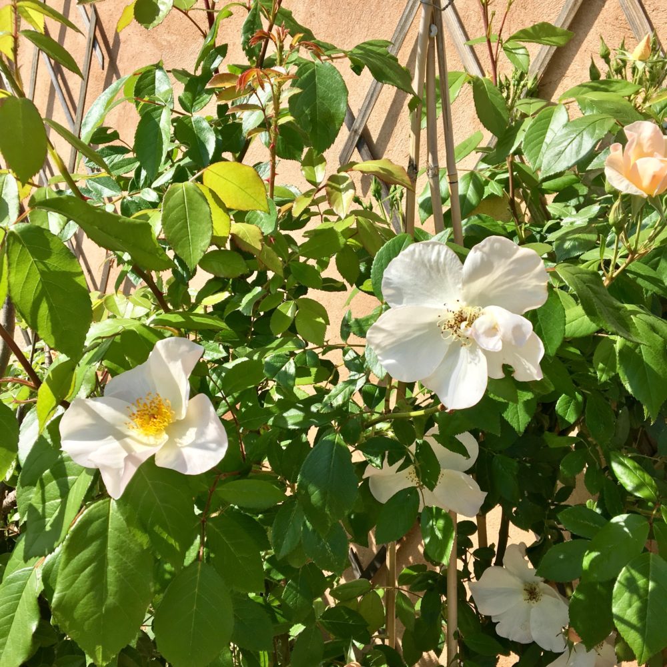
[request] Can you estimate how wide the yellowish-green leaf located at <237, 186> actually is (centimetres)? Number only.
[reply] 2.6
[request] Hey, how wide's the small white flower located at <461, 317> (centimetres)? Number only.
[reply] 9.0
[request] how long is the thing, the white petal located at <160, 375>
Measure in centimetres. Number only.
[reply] 5.3
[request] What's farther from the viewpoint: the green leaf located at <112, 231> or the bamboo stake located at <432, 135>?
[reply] bamboo stake
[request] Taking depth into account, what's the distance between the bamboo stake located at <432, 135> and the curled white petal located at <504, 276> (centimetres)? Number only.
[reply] 16.4
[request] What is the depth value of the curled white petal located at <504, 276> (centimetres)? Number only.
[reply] 51.7
